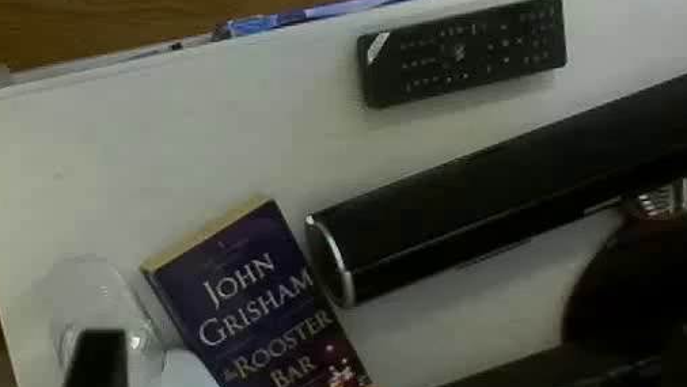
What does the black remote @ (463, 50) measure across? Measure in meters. 0.056
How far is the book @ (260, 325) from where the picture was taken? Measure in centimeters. 74.2
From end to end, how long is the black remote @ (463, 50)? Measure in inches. 6.4
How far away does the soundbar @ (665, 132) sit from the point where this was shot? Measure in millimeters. 739
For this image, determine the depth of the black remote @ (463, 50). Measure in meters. 0.732
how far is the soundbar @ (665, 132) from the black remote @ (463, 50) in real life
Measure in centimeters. 16.3
